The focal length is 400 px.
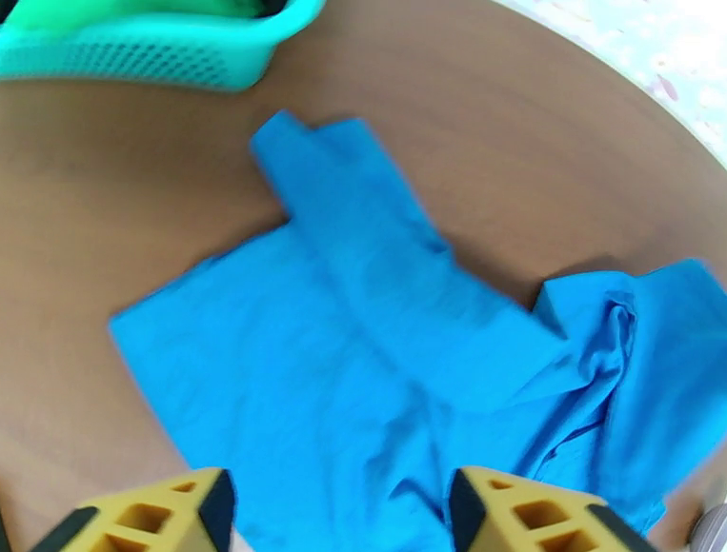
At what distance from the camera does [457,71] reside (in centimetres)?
28.5

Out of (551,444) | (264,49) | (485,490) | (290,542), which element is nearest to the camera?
(485,490)

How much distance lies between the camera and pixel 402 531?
23.4cm

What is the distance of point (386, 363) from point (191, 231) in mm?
145

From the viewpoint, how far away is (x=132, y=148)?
0.227m

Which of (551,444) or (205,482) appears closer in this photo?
(205,482)

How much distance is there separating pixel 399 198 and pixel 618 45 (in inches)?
14.67

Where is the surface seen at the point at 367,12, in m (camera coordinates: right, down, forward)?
(0.005, -0.216, 0.275)

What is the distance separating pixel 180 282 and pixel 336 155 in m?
0.123

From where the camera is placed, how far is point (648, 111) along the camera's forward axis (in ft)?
1.133

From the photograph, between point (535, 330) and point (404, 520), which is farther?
point (404, 520)

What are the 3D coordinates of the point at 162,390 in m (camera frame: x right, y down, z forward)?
(-0.122, 0.070, 0.215)

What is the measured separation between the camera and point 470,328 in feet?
0.700

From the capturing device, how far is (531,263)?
277mm

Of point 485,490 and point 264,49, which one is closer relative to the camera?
point 485,490

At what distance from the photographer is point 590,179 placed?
11.90 inches

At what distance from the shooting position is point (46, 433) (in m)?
0.191

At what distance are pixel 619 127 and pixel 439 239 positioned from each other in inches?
10.29

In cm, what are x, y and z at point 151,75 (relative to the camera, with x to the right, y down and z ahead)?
(-14.5, -14.1, 22.2)

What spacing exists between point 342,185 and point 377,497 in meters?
0.199

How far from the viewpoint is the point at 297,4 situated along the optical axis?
0.151 meters

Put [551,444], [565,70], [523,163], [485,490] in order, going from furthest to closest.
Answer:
[565,70] → [523,163] → [551,444] → [485,490]

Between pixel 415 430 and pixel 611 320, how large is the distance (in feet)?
0.604
